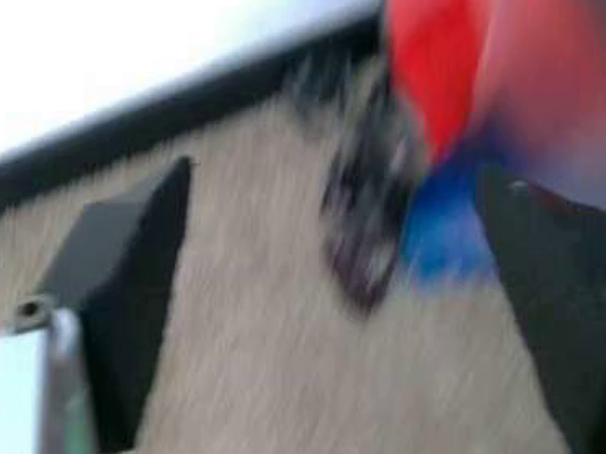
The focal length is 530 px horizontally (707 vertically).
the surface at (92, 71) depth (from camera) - 441 millimeters
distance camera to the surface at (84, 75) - 441 millimeters
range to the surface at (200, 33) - 451 millimeters
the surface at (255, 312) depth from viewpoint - 423 millimeters
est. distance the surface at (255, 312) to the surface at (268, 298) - 14 millimeters
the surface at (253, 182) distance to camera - 477 millimeters
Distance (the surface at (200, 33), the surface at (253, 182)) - 109 millimeters
